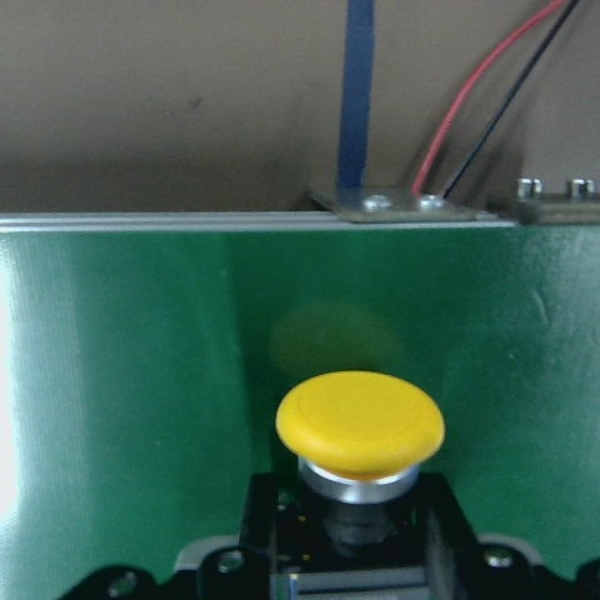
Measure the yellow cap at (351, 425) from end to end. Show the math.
Real span: about 4.1 cm
Edges: (276, 425), (444, 425)
Span in the image = 444 - 276 = 168 px
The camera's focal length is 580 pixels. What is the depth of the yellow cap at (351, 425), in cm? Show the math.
Depth = focal length * real span / span in the image = 580 * 4.1 / 168 = 14.2 cm
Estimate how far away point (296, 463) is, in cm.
16.3
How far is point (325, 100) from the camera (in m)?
0.202
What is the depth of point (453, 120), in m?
0.209
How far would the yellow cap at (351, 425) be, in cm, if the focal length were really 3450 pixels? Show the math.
Depth = focal length * real span / span in the image = 3450 * 4.1 / 168 = 84.2 cm
